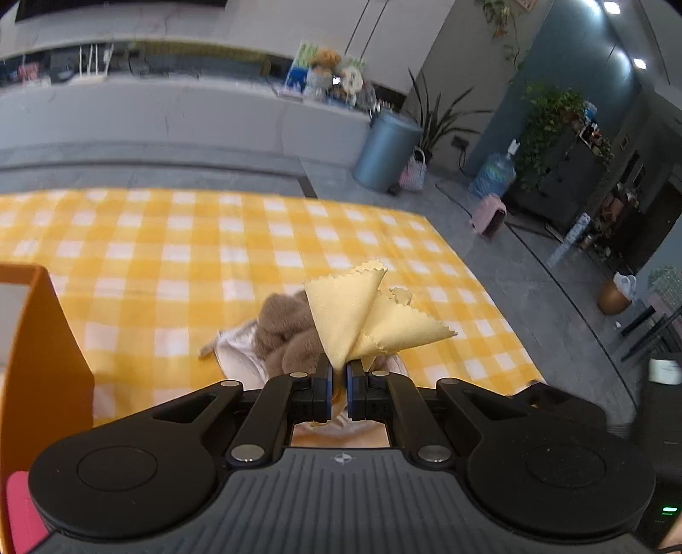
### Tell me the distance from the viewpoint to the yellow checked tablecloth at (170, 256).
approximately 0.9 ft

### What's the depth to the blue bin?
approximately 4.7 ft

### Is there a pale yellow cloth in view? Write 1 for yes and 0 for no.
1

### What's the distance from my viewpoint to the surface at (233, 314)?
approximately 0.9 ft

